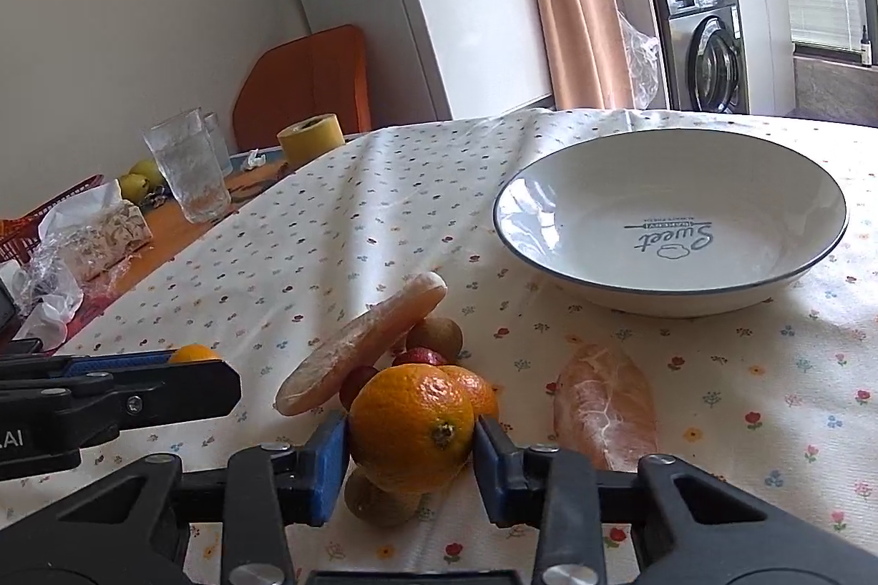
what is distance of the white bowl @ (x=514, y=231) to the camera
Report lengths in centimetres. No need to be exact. 28 cm
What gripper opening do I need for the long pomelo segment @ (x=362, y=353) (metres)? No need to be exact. 0.02 m
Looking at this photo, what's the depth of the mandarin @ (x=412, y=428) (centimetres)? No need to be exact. 12 cm
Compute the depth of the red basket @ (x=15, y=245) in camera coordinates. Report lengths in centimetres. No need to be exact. 62 cm
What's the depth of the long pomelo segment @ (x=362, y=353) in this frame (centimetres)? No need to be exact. 23 cm
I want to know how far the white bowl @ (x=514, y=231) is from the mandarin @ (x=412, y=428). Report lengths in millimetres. 181 mm
